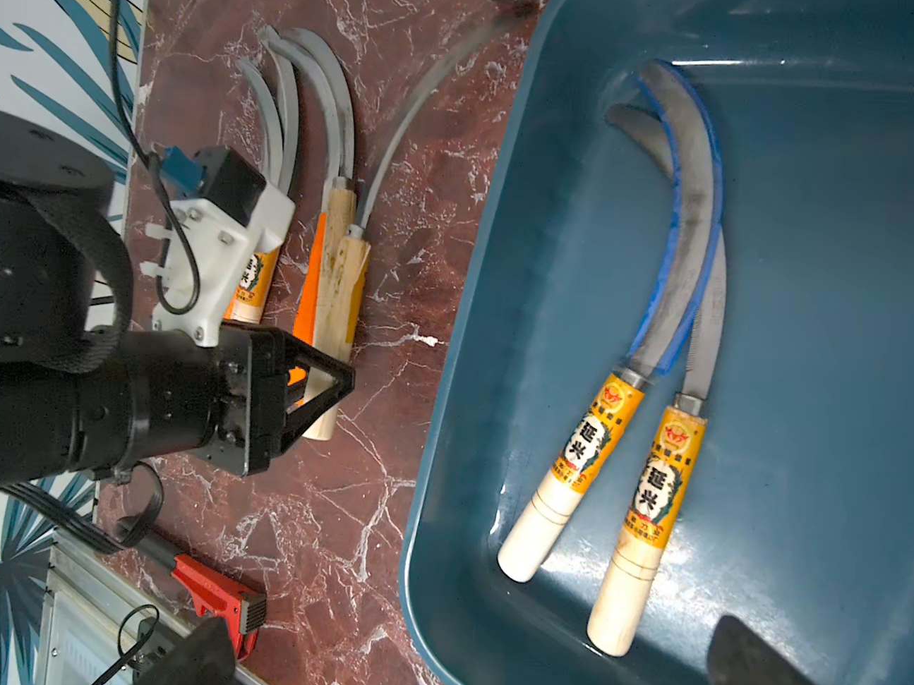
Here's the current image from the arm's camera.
Q1. Wrist camera view: which way, up or down, to aim the gripper at the grey blade @ 664,83?
A1. Up

Q2. If I'm looking through this camera, how far away is the grey blade @ 664,83?
A2. 259 millimetres

